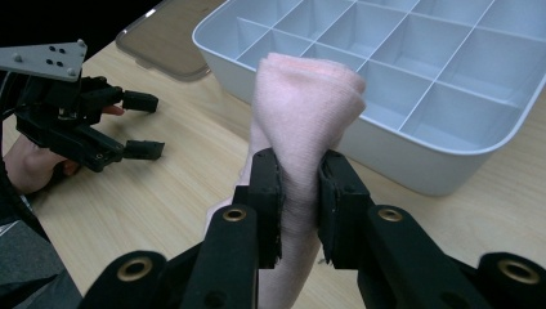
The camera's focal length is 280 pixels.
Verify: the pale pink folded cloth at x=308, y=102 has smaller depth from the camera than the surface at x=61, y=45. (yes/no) Yes.
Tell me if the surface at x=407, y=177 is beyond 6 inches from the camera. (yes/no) Yes.
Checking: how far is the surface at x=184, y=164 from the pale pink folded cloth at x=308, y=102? That's roughly 10.0 inches.
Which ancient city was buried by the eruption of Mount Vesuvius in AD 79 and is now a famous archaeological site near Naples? The city was Pompeii.
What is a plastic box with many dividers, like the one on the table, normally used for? Sorting and storing small items
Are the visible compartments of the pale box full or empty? Empty
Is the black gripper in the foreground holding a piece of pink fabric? Yes, the gripper is holding a piece of pink fabric.
